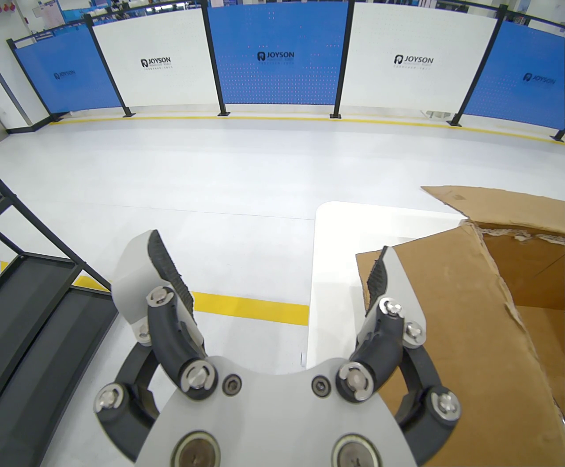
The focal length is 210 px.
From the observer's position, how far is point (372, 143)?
2.147 meters

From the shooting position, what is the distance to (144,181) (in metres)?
1.773

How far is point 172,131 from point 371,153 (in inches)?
87.86

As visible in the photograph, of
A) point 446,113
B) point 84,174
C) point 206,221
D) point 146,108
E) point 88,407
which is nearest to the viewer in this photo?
point 88,407

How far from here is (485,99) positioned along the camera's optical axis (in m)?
2.258

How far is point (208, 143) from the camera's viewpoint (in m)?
2.209

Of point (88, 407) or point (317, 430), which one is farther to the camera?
point (88, 407)

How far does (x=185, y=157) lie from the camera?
2.031 meters

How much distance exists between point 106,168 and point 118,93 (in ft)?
5.368

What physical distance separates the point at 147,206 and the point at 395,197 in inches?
73.99

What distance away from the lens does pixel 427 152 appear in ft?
6.678

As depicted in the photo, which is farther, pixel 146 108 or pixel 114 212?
pixel 146 108

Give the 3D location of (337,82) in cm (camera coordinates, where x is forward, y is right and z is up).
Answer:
(237.2, 72.6, 180.3)

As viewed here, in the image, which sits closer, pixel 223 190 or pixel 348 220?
pixel 348 220

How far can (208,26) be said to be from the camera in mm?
2136

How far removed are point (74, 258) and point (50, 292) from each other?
14.2cm

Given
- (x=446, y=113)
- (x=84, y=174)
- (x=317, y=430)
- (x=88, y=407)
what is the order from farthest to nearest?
(x=446, y=113)
(x=84, y=174)
(x=88, y=407)
(x=317, y=430)

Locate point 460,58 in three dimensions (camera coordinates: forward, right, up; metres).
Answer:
(2.023, 1.996, 1.931)

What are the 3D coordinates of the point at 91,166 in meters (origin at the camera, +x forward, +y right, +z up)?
(1.985, -1.802, 0.714)

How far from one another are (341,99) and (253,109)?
110.5cm

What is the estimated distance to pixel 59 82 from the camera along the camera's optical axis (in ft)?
8.830

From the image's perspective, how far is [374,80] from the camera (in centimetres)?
230.7

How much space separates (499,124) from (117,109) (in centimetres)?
524.8
